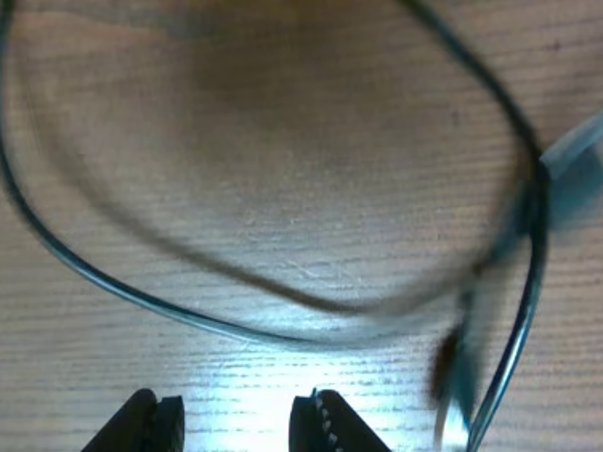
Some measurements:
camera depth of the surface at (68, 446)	19 centimeters
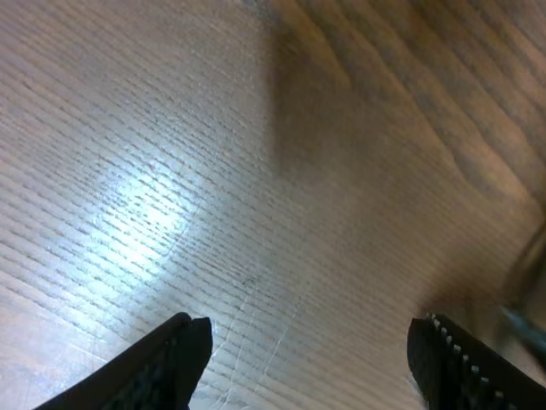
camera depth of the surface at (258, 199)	19 centimeters
